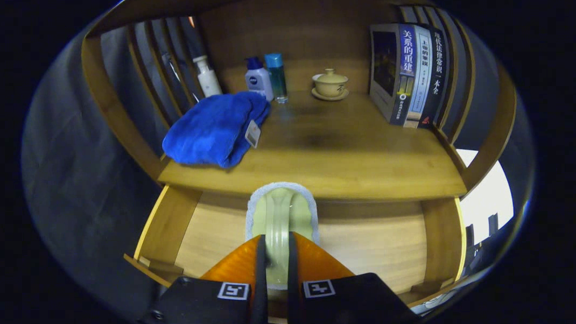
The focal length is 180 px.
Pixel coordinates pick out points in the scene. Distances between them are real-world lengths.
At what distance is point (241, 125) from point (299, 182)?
0.450 feet

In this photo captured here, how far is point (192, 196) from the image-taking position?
0.346 meters

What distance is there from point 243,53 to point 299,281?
54.8 centimetres

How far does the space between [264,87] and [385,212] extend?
420mm

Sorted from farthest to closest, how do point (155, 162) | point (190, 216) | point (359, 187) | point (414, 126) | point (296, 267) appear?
point (190, 216) > point (414, 126) > point (155, 162) > point (359, 187) > point (296, 267)

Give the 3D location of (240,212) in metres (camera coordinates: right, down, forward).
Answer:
(-0.095, 0.119, 0.338)

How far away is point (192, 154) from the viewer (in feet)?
0.846

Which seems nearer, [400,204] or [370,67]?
[400,204]

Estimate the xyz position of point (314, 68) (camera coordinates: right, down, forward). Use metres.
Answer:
(0.077, -0.294, 0.418)

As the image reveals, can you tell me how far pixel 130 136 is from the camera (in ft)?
0.672

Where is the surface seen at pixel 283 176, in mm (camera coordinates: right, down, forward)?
(-6, 24, 253)

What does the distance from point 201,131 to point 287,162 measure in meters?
0.158

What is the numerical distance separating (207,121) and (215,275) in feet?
0.953

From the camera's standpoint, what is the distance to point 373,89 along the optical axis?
0.391m

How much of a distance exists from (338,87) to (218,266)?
0.428 m

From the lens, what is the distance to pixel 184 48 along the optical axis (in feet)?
0.926

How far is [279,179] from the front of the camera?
249mm

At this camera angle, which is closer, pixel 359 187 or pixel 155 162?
pixel 359 187

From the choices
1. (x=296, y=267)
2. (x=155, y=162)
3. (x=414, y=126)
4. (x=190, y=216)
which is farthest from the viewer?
(x=190, y=216)

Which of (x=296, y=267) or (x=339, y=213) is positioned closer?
(x=296, y=267)

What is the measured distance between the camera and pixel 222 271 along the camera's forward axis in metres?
0.074

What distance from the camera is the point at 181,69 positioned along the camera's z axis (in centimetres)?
30.3

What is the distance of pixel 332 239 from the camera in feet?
0.927
